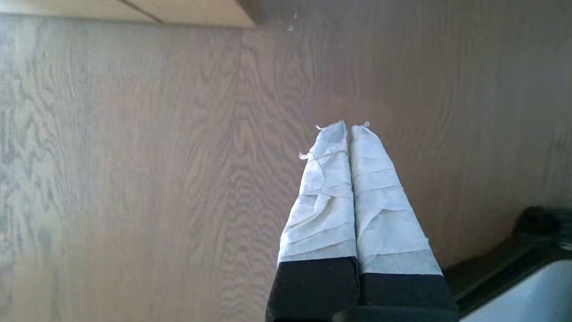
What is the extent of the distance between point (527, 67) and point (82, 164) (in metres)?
0.767

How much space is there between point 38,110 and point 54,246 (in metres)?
0.244

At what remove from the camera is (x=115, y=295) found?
0.680 metres

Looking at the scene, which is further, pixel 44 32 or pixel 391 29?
pixel 44 32

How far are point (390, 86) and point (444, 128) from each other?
11.3cm

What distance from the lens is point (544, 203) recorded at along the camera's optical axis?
22.49 inches

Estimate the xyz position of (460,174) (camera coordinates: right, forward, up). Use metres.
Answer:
(0.291, 0.581, -0.022)

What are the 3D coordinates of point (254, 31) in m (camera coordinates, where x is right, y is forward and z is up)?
(-0.050, 0.589, 0.212)

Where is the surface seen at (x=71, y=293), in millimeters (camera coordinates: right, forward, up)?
(-390, 690, -243)

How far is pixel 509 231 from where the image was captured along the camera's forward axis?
584 millimetres

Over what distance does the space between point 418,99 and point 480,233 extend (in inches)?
9.89

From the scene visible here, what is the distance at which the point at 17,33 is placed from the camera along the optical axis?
63.5 cm

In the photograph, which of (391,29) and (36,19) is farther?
(36,19)

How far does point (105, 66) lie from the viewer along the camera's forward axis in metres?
0.625

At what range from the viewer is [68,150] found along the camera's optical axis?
0.653 m

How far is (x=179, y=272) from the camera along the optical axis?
2.162 feet

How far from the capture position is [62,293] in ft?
2.273

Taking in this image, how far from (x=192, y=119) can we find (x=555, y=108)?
598 mm

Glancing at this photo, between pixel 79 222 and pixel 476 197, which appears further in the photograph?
pixel 79 222

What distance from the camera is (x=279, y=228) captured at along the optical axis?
63.0 cm

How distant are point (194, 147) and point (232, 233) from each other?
0.163m
